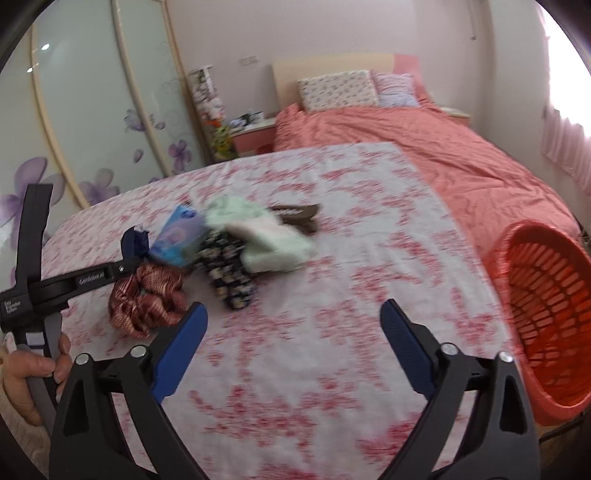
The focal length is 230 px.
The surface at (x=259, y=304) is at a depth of 18.4 cm.
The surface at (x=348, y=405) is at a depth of 11.3 cm.
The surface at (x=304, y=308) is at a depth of 17.4 cm.
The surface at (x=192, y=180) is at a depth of 42.2 cm.
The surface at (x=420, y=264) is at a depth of 18.1 cm.
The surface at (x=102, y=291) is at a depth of 22.6 cm.
